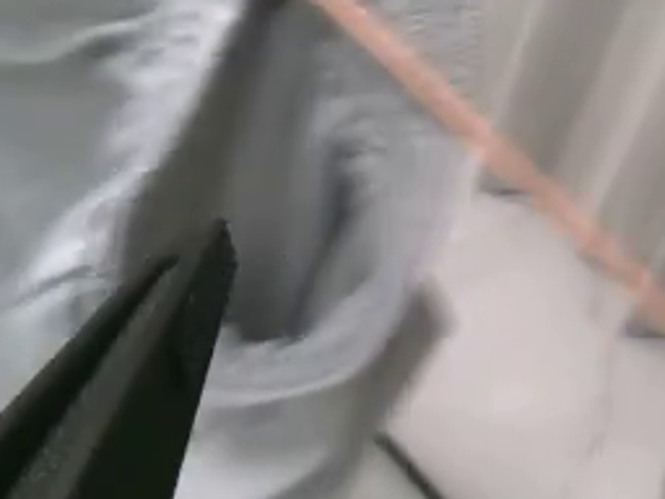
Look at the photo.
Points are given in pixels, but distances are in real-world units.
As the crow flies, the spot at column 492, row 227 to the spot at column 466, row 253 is 0.096 meters.
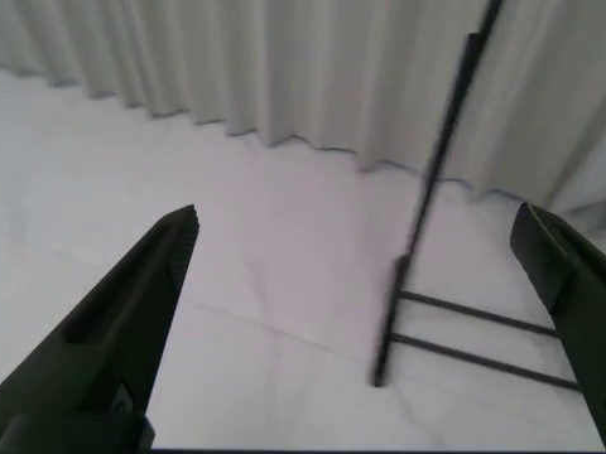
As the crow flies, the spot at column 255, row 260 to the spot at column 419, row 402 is 0.612 meters.
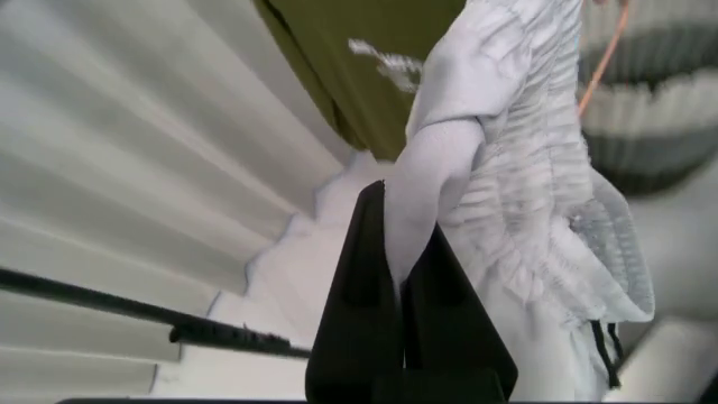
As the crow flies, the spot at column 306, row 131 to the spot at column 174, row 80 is 0.459 meters.
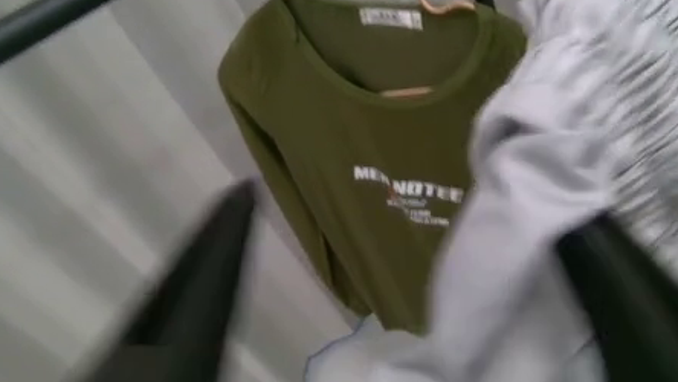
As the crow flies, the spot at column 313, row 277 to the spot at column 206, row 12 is 0.701 meters.
